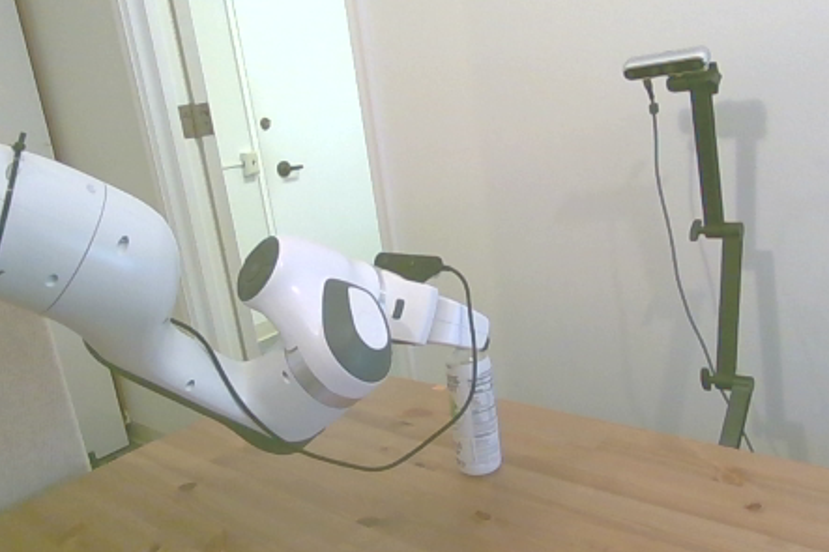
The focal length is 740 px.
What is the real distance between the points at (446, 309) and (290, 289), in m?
0.17
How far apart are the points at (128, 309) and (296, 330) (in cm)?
17.2
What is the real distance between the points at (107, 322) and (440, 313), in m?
0.34
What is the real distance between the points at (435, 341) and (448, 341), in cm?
1.4
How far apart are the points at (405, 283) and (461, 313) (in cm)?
6.7
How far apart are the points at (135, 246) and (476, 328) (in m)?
0.37
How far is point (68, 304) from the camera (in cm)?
53.9
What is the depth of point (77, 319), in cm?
55.0
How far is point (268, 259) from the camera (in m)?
0.70
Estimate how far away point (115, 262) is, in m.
0.55
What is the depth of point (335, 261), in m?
0.74
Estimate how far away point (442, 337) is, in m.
0.78
